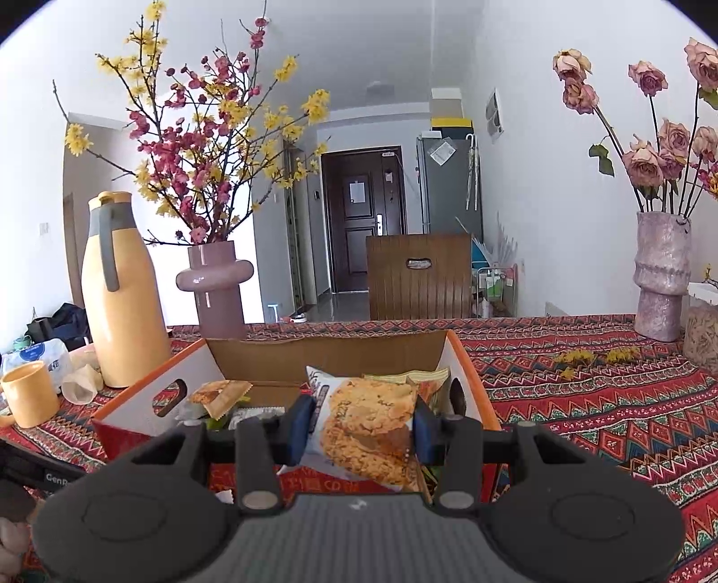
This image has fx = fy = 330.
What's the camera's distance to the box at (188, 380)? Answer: 363 millimetres or so.
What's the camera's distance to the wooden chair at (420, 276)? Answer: 1195 millimetres or so.
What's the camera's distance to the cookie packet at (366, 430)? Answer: 115 millimetres or so.
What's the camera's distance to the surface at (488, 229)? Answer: 2593 millimetres or so.
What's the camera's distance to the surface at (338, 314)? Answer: 3788 millimetres or so.
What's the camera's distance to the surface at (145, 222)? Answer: 2795 millimetres or so.
